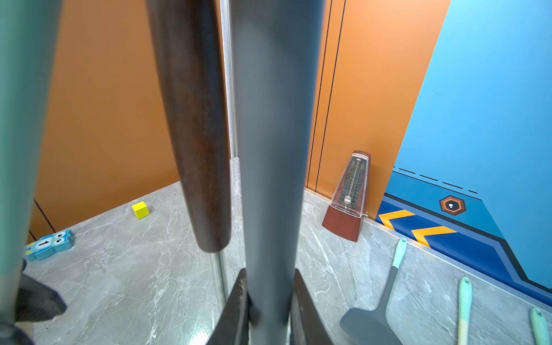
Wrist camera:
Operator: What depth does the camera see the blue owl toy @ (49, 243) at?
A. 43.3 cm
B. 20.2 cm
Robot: A
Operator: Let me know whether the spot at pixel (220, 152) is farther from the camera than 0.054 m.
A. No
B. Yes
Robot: B
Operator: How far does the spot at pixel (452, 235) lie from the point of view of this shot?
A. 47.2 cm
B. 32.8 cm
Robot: A
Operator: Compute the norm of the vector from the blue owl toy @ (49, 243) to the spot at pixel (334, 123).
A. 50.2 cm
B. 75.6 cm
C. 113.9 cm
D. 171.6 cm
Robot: B
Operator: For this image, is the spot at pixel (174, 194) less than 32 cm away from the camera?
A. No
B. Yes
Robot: A
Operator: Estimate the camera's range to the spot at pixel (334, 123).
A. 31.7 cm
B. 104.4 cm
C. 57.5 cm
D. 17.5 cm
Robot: C
